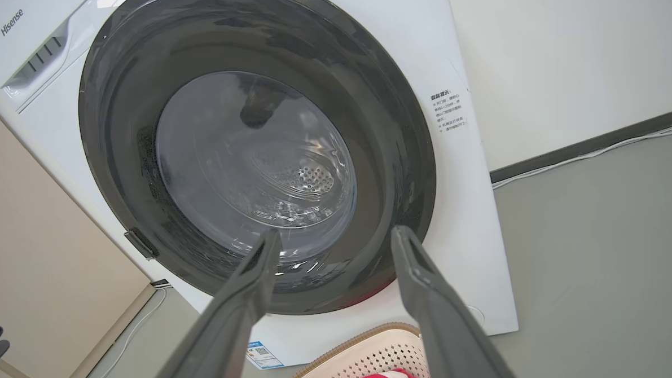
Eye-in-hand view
the depth at the surface at column 182, row 48 (m)? Answer in JSON.

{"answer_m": 0.310}

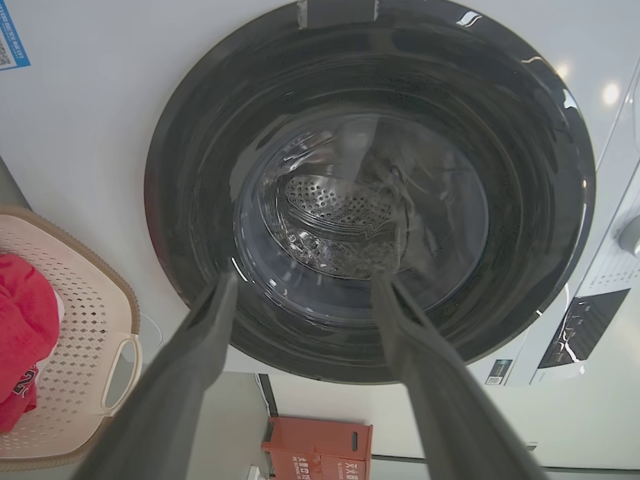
the depth at the surface at column 174, row 262 (m)? Answer in JSON.

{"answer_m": 0.445}

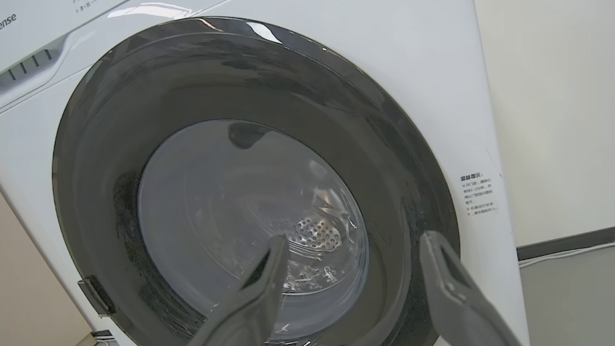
the depth at the surface at column 398, row 215 (m)? Answer in JSON.

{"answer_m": 0.324}

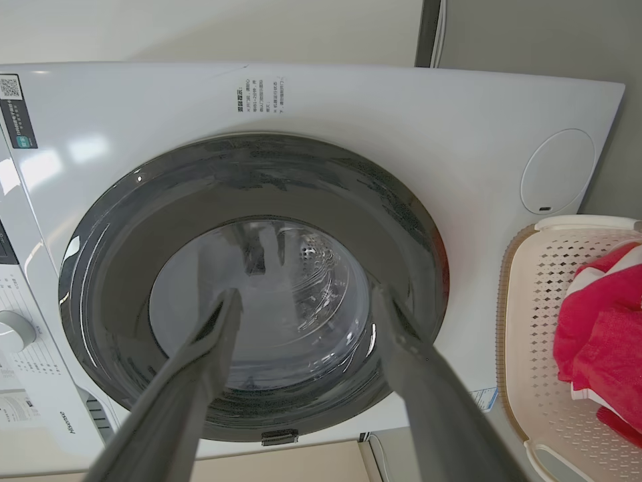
the depth at the surface at column 323, row 180 (m)? Answer in JSON.

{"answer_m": 0.349}

